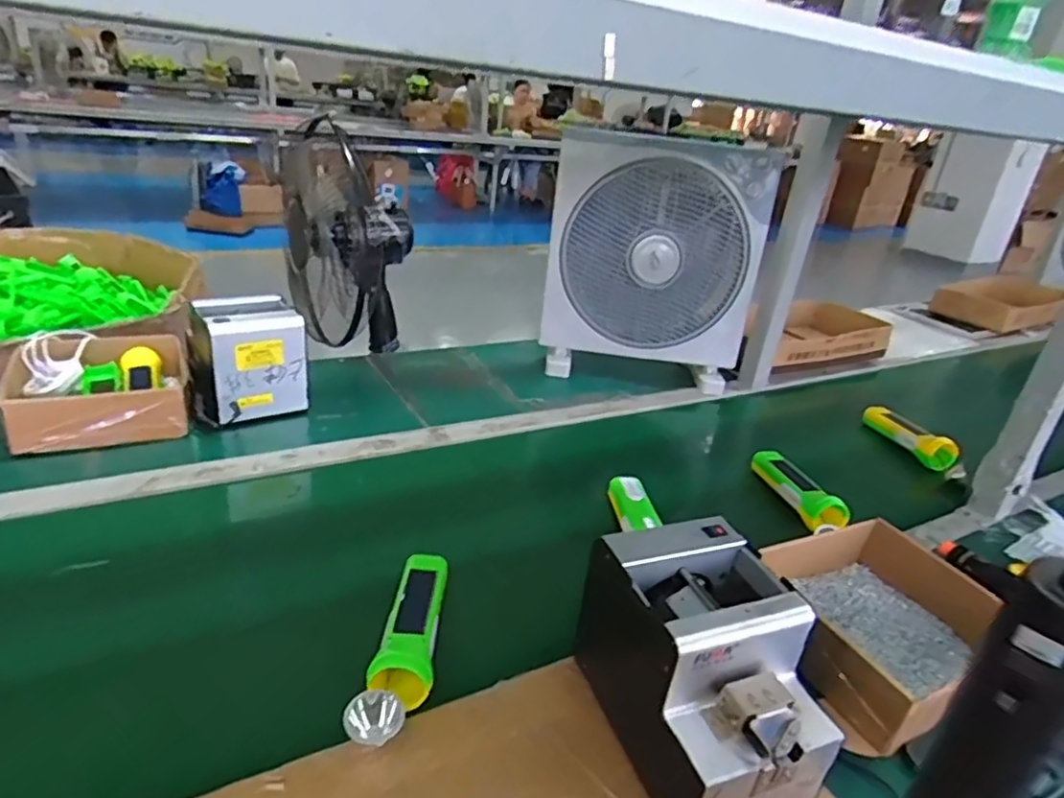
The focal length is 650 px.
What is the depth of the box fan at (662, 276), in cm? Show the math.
Endpoints: (733, 143), (706, 394)
True size ≈ 44.2 cm
Apparent size = sqrt((733 - 706)^2 + (394 - 143)^2) = 252 px
Distance from the camera = focal length * true size / apparent size = 650 * 44.2 / 252 = 114.0 cm
